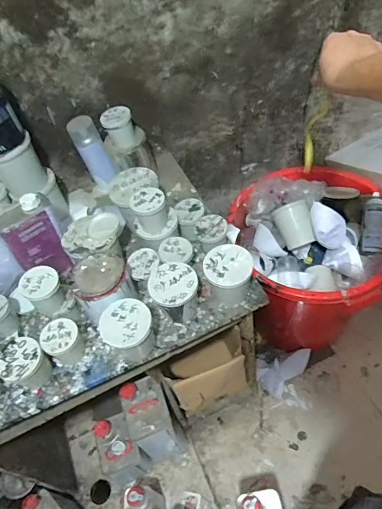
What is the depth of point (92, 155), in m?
0.935
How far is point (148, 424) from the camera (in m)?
1.151
